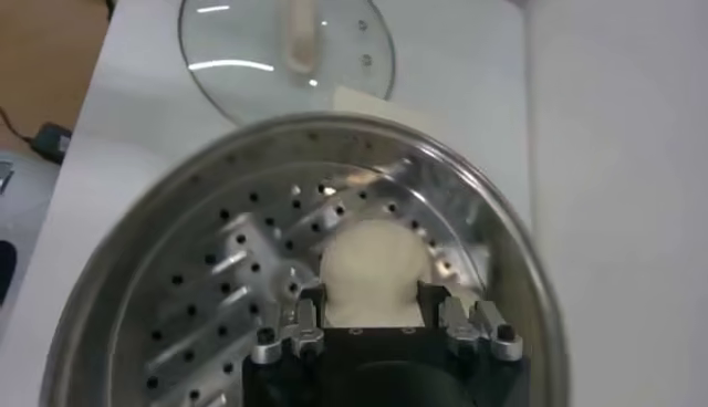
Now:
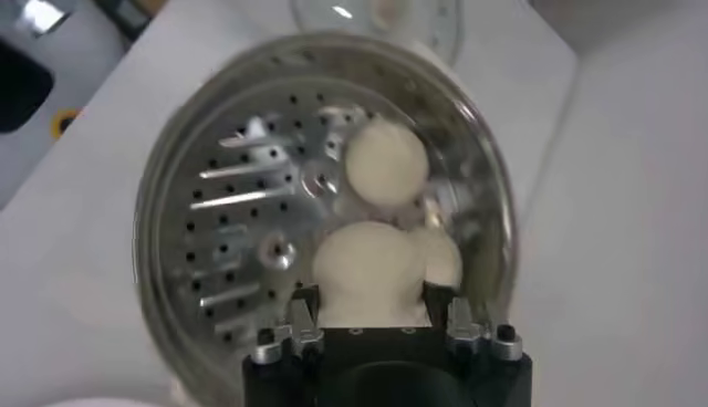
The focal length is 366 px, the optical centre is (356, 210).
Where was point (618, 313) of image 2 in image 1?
[688, 276]
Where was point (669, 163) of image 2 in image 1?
[668, 85]
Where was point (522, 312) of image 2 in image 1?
[576, 303]
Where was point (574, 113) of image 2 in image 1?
[540, 67]
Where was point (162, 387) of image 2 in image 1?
out of view
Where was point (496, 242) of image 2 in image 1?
[518, 272]
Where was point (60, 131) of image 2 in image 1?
hidden
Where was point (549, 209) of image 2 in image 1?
[557, 179]
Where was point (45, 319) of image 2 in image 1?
out of view
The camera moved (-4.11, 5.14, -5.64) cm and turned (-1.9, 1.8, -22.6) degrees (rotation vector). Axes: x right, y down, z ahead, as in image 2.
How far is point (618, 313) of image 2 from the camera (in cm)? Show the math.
Match in image 1: (688, 276)
Lens distortion: small
Without the rotation = (688, 276) rotated by (1.9, -1.8, 22.6) degrees = (618, 378)
Shift in y = 378 - 313 = 65 px
Pixels from centre = 378 - 210 = 168 px
Depth = (focal length * move down - pixels from centre * move ahead) / shift = (366 * 5.14 - 168 * (-5.64)) / 65 = (1881.24 - (-947.52)) / 65 = 2828.76 / 65 = 43.5 cm
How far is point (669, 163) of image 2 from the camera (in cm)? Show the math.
Match in image 1: (668, 85)
Lens distortion: small
Without the rotation = (668, 85) rotated by (1.9, -1.8, 22.6) degrees = (676, 201)
Shift in y = 201 - 163 = 38 px
Pixels from centre = 201 - 210 = -9 px
Depth = (focal length * move down - pixels from centre * move ahead) / shift = (366 * 5.14 - (-9) * (-5.64)) / 38 = (1881.24 - 50.76) / 38 = 1830.48 / 38 = 48.2 cm
